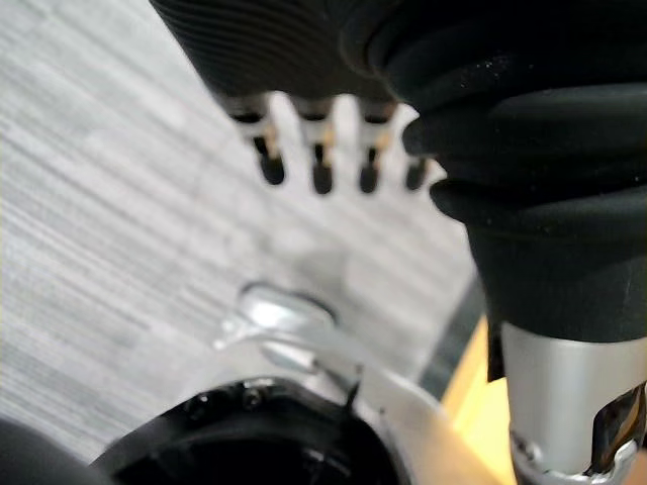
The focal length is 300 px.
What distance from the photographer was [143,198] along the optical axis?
1.719 ft

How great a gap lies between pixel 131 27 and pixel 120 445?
0.687m

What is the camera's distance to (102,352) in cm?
50.2

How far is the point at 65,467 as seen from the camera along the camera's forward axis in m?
0.064

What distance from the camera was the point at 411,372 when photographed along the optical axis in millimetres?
631

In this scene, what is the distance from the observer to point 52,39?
50.5 centimetres

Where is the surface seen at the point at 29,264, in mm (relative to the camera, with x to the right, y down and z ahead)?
(-491, 20, 491)

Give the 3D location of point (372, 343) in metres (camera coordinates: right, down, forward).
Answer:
(0.081, 0.185, 0.617)

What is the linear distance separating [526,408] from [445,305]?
0.631 meters

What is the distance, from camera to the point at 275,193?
1.938ft

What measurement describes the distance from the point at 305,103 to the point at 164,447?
0.139 meters

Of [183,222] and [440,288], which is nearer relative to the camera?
[183,222]

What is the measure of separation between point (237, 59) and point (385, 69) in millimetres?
44

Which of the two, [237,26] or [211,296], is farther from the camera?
[211,296]

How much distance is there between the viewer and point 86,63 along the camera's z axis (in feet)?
1.689

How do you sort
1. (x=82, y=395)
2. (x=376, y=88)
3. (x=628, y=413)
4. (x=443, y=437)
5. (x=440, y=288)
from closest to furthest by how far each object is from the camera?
(x=628, y=413) < (x=376, y=88) < (x=443, y=437) < (x=82, y=395) < (x=440, y=288)

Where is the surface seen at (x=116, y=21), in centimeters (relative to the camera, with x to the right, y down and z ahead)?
(-38.1, -40.6, 53.2)

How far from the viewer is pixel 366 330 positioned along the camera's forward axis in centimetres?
61.6

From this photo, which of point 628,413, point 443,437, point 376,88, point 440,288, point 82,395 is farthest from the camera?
point 440,288

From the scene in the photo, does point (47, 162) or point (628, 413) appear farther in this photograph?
point (47, 162)

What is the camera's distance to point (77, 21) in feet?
1.691

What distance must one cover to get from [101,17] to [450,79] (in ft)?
2.433
